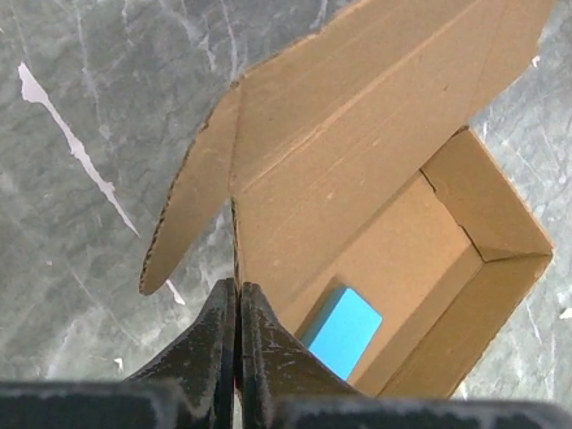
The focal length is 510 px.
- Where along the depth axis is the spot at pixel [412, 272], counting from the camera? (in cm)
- 32.1cm.
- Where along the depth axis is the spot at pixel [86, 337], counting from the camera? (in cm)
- 23.0cm.
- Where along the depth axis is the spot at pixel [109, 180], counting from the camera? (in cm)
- 25.0cm.
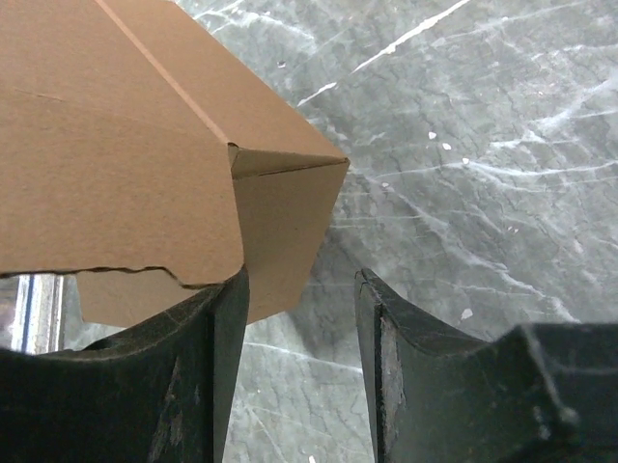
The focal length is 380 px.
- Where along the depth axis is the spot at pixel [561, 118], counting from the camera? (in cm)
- 16.9cm.
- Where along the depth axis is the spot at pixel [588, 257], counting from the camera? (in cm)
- 15.1cm.
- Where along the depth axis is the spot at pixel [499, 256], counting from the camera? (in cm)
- 16.9cm.
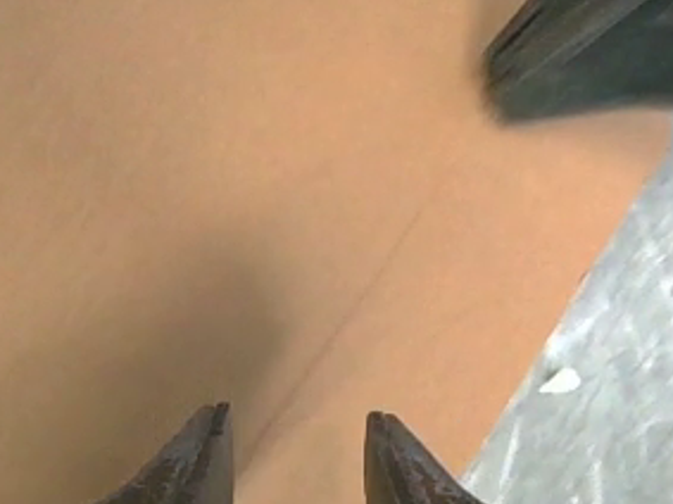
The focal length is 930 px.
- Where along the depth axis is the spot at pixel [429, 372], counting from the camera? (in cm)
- 20.0cm.
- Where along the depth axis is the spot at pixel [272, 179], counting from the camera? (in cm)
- 17.7cm.
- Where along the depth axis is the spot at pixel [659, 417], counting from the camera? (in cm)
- 32.6cm.
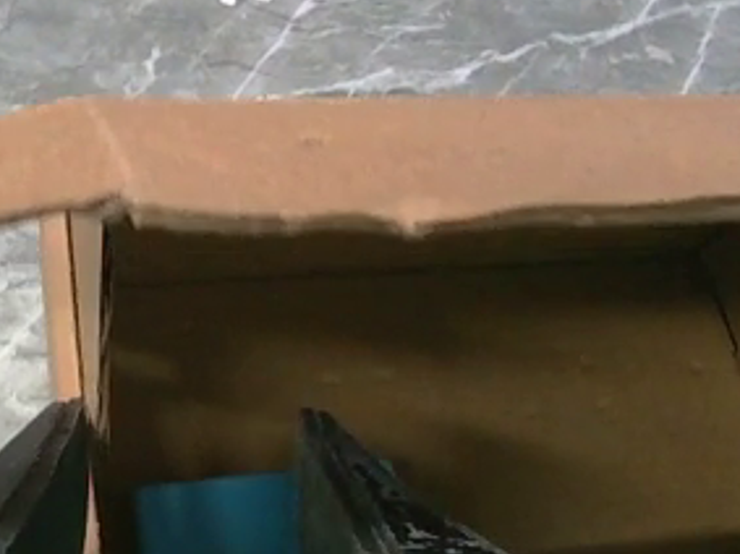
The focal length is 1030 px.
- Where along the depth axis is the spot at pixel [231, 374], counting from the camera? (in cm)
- 23.6cm.
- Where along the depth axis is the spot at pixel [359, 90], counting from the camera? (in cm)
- 29.2cm.
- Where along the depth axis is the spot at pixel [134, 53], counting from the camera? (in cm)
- 27.7cm.
